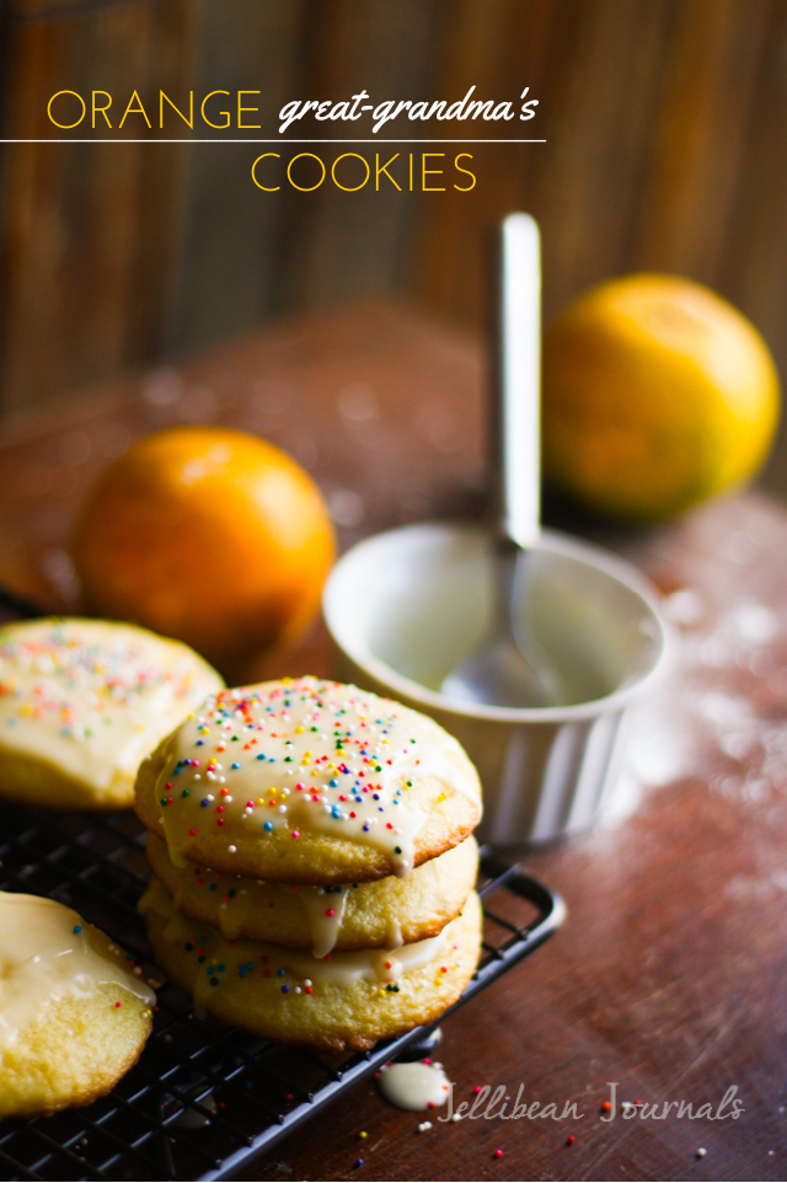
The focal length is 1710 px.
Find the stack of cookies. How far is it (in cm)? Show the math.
Position in the image: (314, 862)
Edges: (236, 692), (387, 1036)
Span in pixels = √((387 − 236)² + (1036 − 692)²) = 376 px
Actual span ≈ 7.8 cm
Distance = focal length × actual span / span in pixels = 1710 × 7.8 / 376 = 35.5 cm
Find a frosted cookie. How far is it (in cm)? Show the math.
Position in the image: (309, 786)
Edges: (137, 783), (478, 788)
Span in pixels = √((478 − 137)² + (788 − 783)²) = 341 px
Actual span ≈ 7.2 cm
Distance = focal length × actual span / span in pixels = 1710 × 7.2 / 341 = 36.1 cm
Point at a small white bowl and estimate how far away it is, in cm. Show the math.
Position in the image: (445, 621)
Edges: (347, 552), (620, 747)
Span in pixels = √((620 − 347)² + (747 − 552)²) = 335 px
Actual span ≈ 8.9 cm
Distance = focal length × actual span / span in pixels = 1710 × 8.9 / 335 = 45.4 cm
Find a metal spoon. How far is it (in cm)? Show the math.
Position in the image: (514, 487)
Edges: (503, 705), (525, 214)
Span in pixels = √((525 − 503)² + (705 − 214)²) = 491 px
Actual span ≈ 13.1 cm
Distance = focal length × actual span / span in pixels = 1710 × 13.1 / 491 = 45.6 cm
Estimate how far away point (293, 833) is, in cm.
34.8
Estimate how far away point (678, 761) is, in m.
0.463
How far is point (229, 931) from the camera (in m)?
0.351
